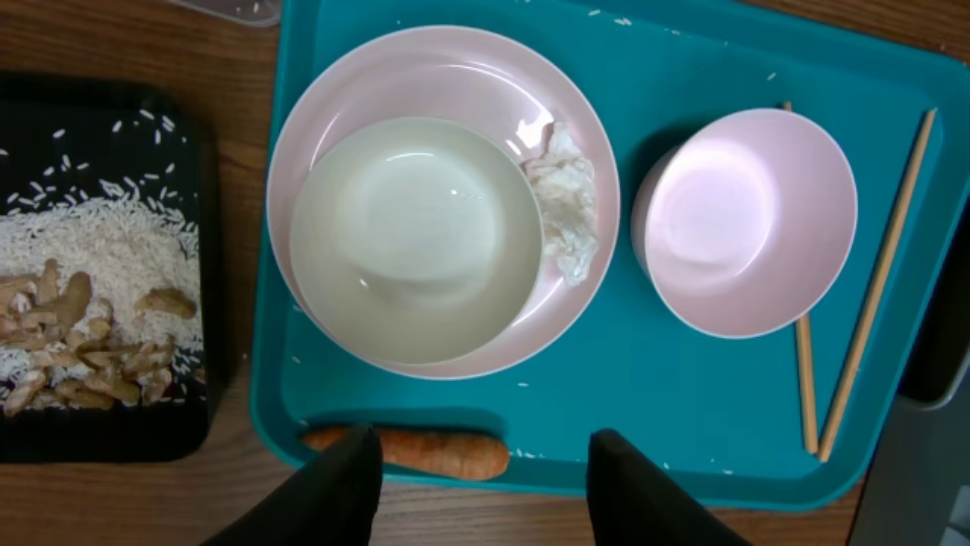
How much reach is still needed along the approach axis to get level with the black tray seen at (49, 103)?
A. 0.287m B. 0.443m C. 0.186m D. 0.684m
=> C. 0.186m
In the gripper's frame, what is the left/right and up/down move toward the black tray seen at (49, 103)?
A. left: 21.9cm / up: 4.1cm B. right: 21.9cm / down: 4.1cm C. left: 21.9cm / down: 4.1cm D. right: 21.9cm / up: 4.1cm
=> A. left: 21.9cm / up: 4.1cm
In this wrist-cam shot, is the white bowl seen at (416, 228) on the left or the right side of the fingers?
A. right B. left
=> B. left
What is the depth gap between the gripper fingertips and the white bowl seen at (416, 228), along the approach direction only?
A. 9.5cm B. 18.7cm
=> B. 18.7cm
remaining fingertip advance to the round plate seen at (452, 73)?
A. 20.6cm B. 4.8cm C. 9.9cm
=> A. 20.6cm
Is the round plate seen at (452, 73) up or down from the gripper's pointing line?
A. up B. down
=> A. up
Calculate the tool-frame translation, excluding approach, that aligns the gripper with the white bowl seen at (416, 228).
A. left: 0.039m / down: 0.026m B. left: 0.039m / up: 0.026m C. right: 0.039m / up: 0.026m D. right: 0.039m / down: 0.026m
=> A. left: 0.039m / down: 0.026m
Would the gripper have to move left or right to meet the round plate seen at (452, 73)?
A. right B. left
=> B. left
